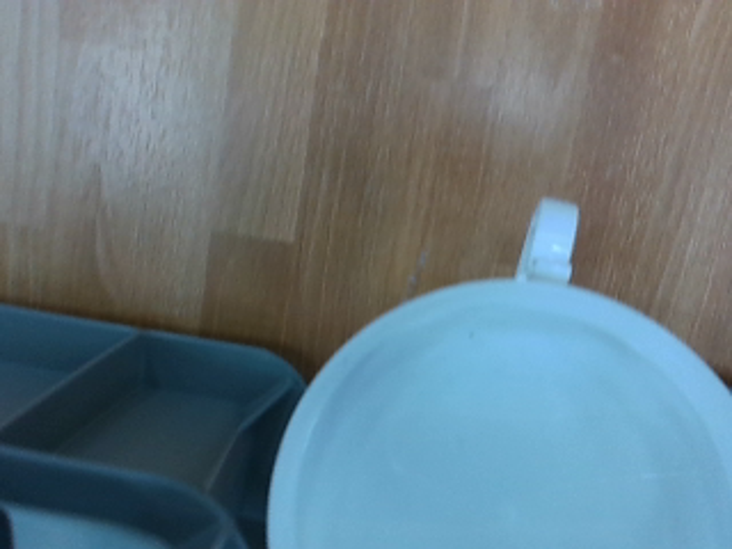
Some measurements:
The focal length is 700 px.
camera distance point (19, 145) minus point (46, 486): 0.098 meters.
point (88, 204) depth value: 0.228 meters.
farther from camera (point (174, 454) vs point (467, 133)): Point (467, 133).
